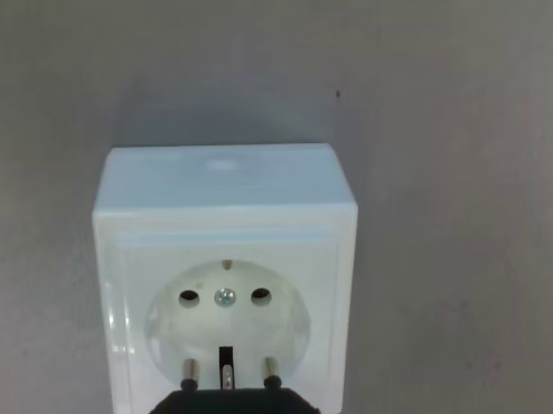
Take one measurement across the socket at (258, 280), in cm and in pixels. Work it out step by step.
Physical size ≈ 5.9 cm
Endpoints: (101, 284), (351, 278)
Size in the image = √((351 − 101)² + (284 − 278)²) = 250 px
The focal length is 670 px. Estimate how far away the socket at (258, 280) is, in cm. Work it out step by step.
Depth = focal length × physical size / size in the image = 670 × 5.9 / 250 = 15.8 cm
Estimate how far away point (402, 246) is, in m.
0.209
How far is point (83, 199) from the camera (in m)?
0.199
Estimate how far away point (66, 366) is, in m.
0.226
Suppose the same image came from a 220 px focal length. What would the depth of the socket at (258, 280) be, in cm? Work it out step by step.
Depth = focal length × physical size / size in the image = 220 × 5.9 / 250 = 5.2 cm
